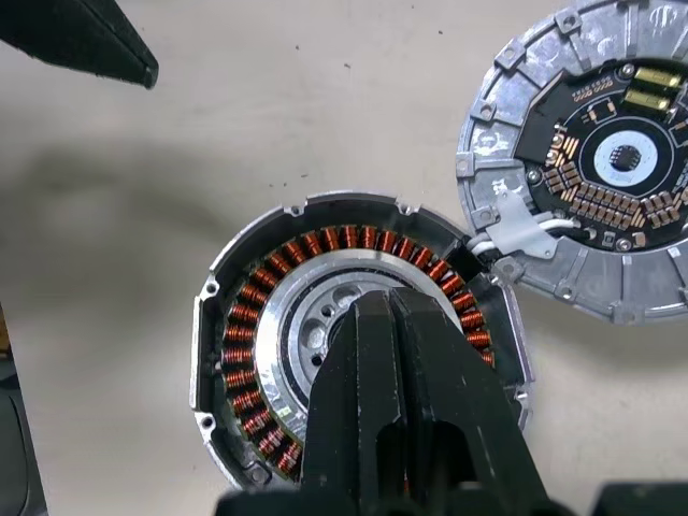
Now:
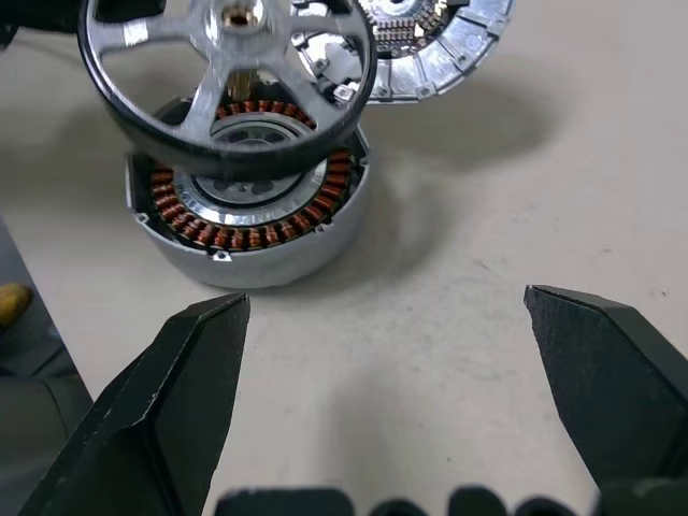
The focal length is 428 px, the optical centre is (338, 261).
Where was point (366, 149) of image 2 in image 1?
[518, 363]
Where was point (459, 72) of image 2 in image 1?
[683, 304]
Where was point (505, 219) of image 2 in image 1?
hidden
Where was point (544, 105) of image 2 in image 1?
out of view
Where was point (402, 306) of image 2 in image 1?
out of view
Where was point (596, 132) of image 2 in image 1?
out of view
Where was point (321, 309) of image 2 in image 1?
out of view
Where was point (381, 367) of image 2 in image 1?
out of view
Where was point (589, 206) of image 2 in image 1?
out of view
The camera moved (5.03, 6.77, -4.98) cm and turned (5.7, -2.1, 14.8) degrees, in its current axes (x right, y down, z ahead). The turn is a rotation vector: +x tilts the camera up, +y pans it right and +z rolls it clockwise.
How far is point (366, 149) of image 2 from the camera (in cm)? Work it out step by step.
In image 1: (518, 363)
Lens distortion: small
With the camera's turn undone = (518, 363) rotated by (-5.7, 2.1, -14.8) degrees = (568, 357)
Parallax in y = 357 - 149 = 208 px
Pixels from centre = 357 - 261 = 96 px
Depth = (focal length * move down - pixels from centre * move ahead) / parallax = (428 * 6.77 - 96 * (-4.98)) / 208 = (2897.56 - (-478.08)) / 208 = 3375.64 / 208 = 16.2 cm
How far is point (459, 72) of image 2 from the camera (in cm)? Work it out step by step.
In image 1: (683, 304)
Lens distortion: small
With the camera's turn undone = (683, 304) rotated by (-5.7, 2.1, -14.8) degrees = (716, 254)
Parallax in x = 716 - 459 = 257 px
Pixels from centre = 716 - 338 = 378 px
Depth = (focal length * move right - pixels from centre * move ahead) / parallax = (428 * 5.03 - 378 * (-4.98)) / 257 = (2152.84 - (-1882.44)) / 257 = 4035.28 / 257 = 15.7 cm
